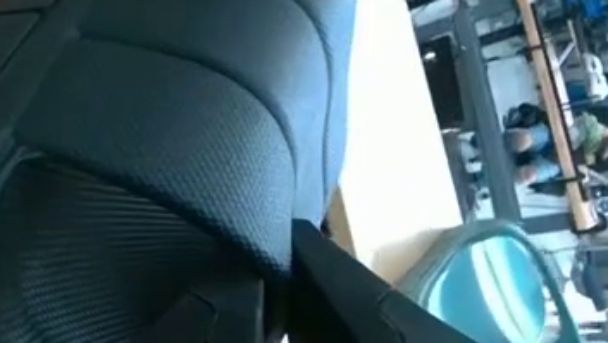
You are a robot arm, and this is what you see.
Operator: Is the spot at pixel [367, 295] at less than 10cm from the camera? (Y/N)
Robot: Y.
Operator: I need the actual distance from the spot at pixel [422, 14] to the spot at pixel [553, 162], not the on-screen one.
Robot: 1.202m.
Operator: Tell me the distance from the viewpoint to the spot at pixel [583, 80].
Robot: 2.977m.
